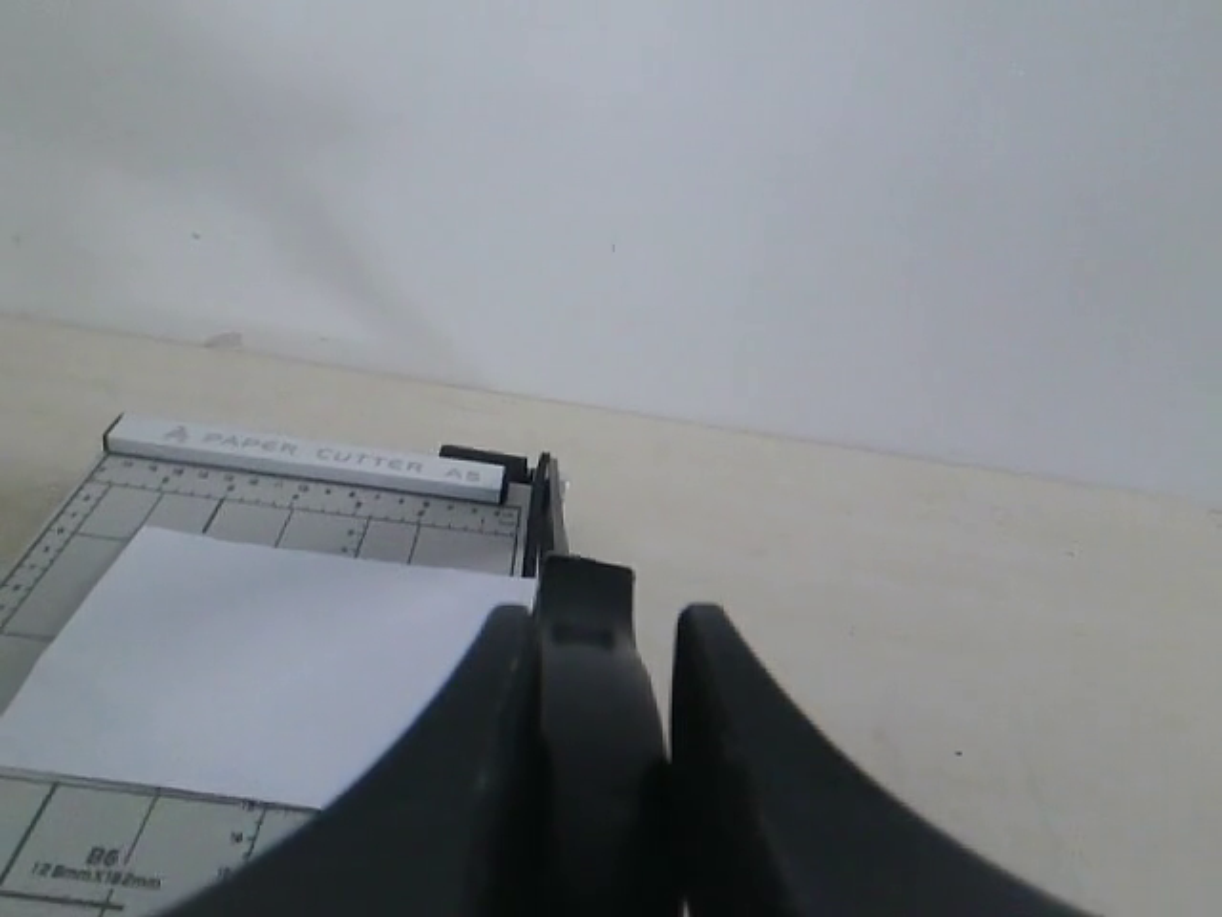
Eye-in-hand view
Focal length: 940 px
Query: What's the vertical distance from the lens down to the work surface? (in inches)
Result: It's 11.2 inches up.
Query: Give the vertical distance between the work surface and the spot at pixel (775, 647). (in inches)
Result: It's 0.0 inches up.
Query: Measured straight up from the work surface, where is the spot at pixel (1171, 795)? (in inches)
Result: Its height is 0.0 inches.
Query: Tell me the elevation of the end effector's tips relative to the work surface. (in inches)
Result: The tips are 7.8 inches up.
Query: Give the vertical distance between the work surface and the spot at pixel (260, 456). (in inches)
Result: Its height is 1.9 inches.
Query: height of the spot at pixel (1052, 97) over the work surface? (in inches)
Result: Its height is 8.7 inches.
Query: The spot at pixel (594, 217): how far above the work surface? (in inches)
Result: Its height is 4.9 inches.
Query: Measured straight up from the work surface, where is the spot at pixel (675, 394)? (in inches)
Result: It's 0.9 inches up.
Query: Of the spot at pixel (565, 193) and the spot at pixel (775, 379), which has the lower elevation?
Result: The spot at pixel (775, 379) is lower.
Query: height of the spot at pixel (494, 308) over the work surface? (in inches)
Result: Its height is 2.5 inches.
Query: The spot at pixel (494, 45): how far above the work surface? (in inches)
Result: Its height is 8.0 inches.
